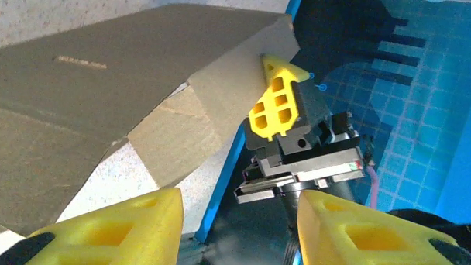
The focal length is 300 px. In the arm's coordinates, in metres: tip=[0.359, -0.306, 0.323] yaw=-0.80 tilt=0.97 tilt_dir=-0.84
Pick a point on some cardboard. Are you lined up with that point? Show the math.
Cardboard: pixel (71, 92)
Where the gripper would land, going straight down: (96, 123)
Gap right in the picture ~ 0.010 m (as if seen from straight overhead; perspective puts the point's pixel left of the landing spot)
Gap up in the picture ~ 0.000 m
Picture right, in the arm's axes = (cos(yaw), sin(yaw)) = (cos(-0.80), sin(-0.80)) = (0.697, -0.717)
Picture up, in the arm's axes = (-sin(yaw), cos(yaw)) = (0.717, 0.697)
Move = gap right * picture right + gap up * picture up = 0.010 * (0.697, -0.717) + 0.000 * (0.717, 0.697) = (0.007, -0.007) m
Goal = tip + move = (0.359, -0.306) + (0.007, -0.007) = (0.366, -0.313) m
Distance to move = sqrt(0.007**2 + (-0.007)**2) = 0.010 m
Lined up (within 0.02 m)? 0.010 < 0.02, so yes
